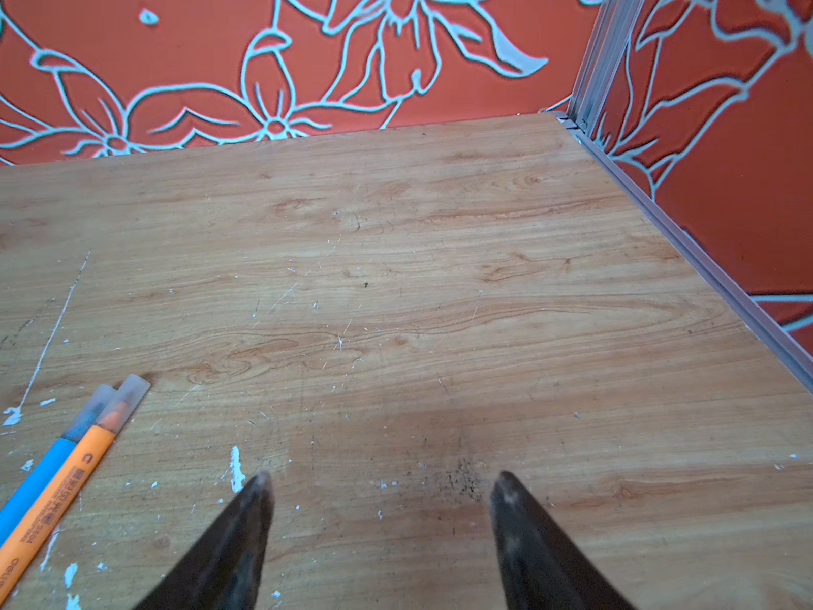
<question>To push the translucent pen cap located at 134,388 off the farther of the photo's left and right edges, which side of it do I poke, right or left?
A. left B. right</question>
<answer>A.</answer>
<question>Does the translucent pen cap located at 134,388 come before or after the image centre in a right-to-left scan?
A. before B. after</question>
<answer>B.</answer>
